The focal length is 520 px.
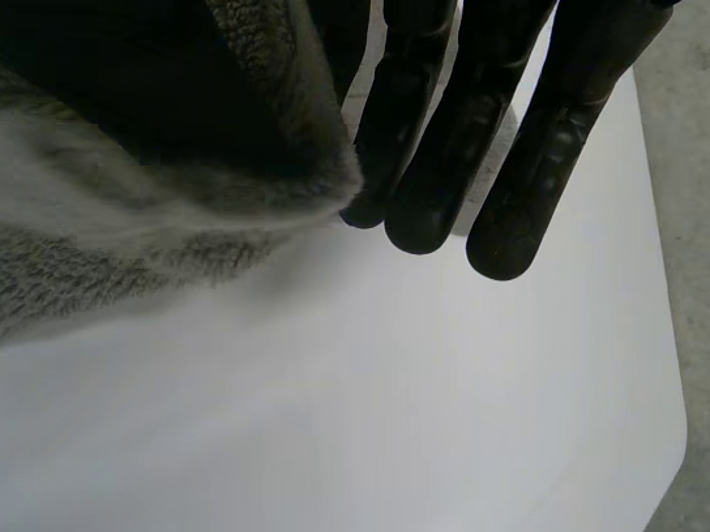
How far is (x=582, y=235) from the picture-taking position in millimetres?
440

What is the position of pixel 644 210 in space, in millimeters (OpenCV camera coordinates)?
(318, -61, 569)

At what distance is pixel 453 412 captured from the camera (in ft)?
1.006

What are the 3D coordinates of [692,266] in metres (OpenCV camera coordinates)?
(0.384, 0.001, 0.588)

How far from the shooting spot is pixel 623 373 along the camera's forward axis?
487 mm

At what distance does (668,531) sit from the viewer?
0.665 meters

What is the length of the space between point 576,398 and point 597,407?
4.3cm

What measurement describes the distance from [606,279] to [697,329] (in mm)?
218

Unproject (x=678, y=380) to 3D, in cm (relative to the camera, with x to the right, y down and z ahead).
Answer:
(38.2, 13.5, 61.0)

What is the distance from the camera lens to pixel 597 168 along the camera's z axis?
0.482m

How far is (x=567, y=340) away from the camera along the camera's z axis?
16.05 inches

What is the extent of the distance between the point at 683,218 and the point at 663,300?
0.096 metres

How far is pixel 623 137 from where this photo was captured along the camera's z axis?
1.781 feet

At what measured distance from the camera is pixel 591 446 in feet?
1.417

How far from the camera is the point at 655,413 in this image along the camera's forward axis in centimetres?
54.4

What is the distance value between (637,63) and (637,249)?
8.63 inches

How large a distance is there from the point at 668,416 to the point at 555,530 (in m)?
0.280

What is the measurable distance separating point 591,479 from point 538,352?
0.142 metres
